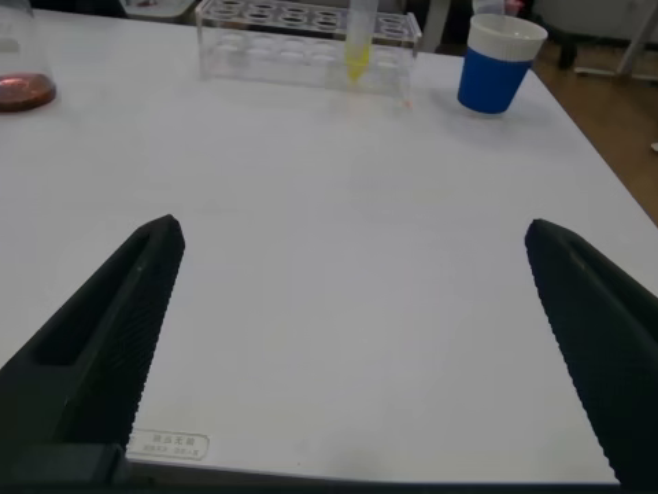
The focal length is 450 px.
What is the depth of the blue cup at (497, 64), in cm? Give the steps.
Real size ≈ 6.4 cm
Endpoints: (465, 59), (527, 70)
Size in the image = √((527 − 465)² + (70 − 59)²) = 63 px
Distance = focal length × real size ÷ size in the image = 450 × 6.4 ÷ 63 = 45.7 cm
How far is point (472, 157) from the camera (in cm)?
43.6
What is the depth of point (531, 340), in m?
0.279
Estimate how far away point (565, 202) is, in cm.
39.6
